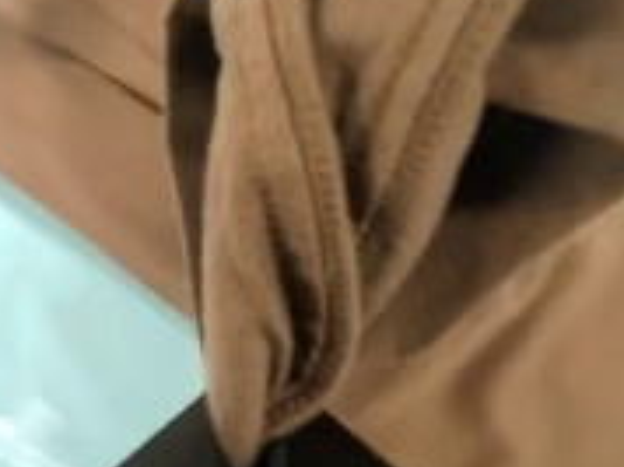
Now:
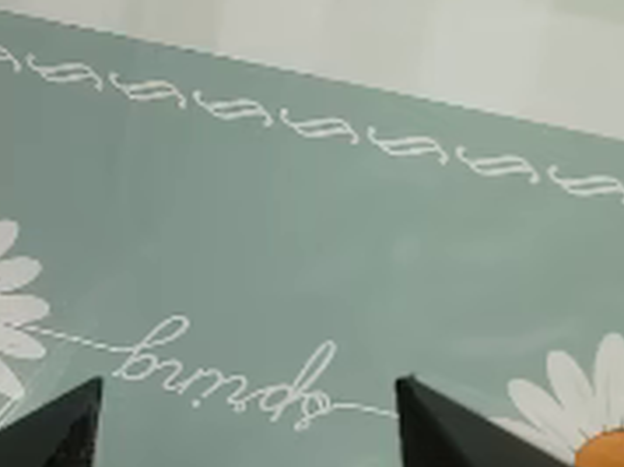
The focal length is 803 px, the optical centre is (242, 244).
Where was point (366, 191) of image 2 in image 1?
out of view
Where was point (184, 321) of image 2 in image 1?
out of view
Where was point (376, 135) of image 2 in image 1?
out of view
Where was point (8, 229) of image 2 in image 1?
out of view
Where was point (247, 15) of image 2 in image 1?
out of view
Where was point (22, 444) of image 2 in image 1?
on the gripper
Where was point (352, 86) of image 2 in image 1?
out of view
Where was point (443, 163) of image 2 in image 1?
out of view
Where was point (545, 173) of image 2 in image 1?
out of view
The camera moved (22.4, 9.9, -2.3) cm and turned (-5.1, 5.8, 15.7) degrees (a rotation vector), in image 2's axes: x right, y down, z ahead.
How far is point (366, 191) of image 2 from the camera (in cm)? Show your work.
Match in image 1: out of view, so can't triangulate
Depth ≈ 32.5 cm
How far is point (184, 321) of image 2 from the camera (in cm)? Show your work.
Match in image 1: out of view, so can't triangulate
Depth ≈ 35.4 cm
